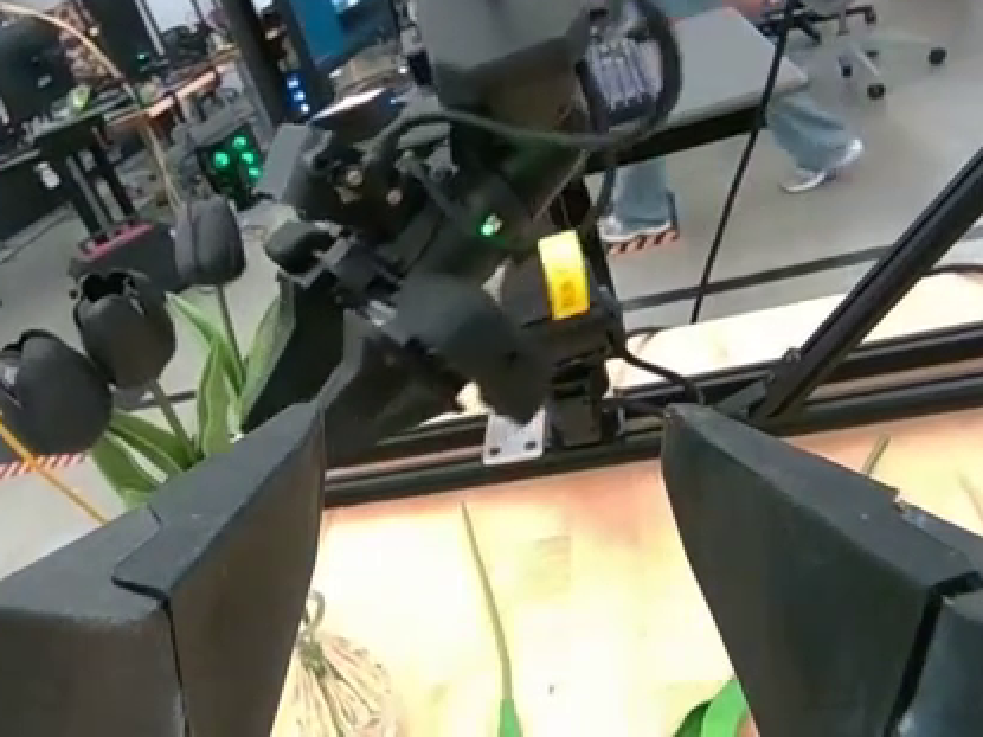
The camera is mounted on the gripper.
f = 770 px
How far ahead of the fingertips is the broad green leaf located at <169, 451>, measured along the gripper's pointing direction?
~7.4 inches
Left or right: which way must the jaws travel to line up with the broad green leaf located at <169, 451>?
left
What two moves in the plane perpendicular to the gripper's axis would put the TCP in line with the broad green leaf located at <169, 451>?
4.7 inches to the left, 4.2 inches down
